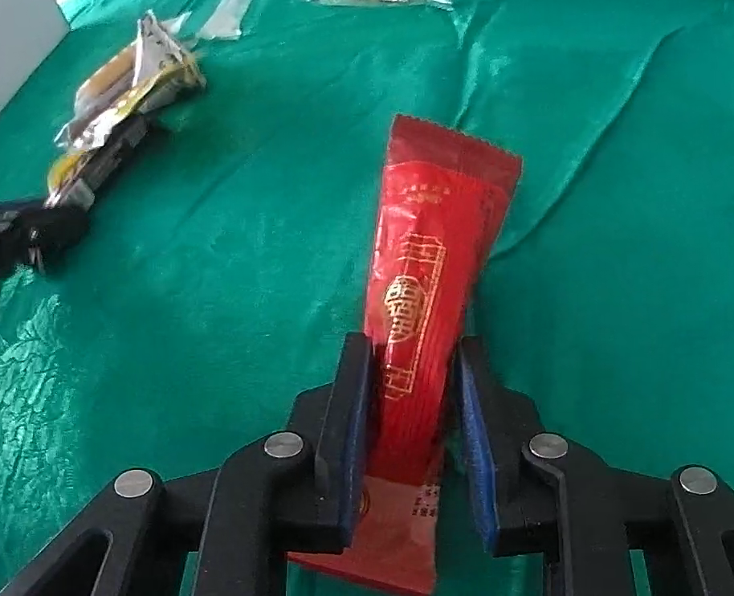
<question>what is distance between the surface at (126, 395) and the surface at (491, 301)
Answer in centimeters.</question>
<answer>12.8 cm</answer>
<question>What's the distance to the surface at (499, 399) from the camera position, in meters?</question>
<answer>0.093 m</answer>
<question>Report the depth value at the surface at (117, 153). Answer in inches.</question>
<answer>8.9 in</answer>
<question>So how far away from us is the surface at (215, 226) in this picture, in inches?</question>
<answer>7.6 in</answer>
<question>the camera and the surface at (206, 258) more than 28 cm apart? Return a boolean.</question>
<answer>False</answer>
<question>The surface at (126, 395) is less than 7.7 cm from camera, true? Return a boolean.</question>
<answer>False</answer>
